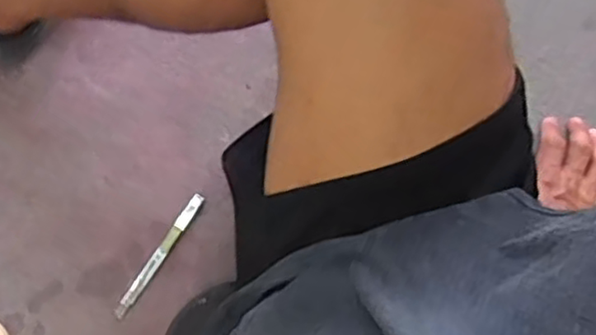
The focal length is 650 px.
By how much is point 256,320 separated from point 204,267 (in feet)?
0.568

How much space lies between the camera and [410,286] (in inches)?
15.45

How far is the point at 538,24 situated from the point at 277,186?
1.504 feet

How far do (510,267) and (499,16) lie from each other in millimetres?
144

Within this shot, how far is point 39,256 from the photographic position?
2.006 feet

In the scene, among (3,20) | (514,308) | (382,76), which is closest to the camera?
(514,308)

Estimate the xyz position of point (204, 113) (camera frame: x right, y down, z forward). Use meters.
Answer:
(-0.099, -0.056, 0.674)

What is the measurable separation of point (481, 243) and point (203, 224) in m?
0.314

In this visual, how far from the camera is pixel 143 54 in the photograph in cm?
69.1

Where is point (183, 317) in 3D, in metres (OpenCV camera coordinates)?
(-0.107, 0.138, 0.600)

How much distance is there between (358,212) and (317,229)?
34 millimetres

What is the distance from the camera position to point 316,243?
1.511ft

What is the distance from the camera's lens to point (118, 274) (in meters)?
0.618

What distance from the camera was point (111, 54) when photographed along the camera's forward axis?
0.687 m

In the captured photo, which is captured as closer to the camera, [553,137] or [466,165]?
[466,165]

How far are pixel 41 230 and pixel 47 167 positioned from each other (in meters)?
0.065

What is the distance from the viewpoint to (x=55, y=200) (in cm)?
62.9

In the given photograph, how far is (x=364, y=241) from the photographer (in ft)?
1.425

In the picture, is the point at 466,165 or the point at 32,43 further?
the point at 32,43

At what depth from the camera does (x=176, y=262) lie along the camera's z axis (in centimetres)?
63.1

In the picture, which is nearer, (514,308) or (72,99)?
(514,308)

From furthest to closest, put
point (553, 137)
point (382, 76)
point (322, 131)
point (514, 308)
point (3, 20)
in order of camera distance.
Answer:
point (553, 137), point (3, 20), point (322, 131), point (382, 76), point (514, 308)

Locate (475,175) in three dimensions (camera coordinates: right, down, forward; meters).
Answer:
(0.109, 0.004, 0.446)
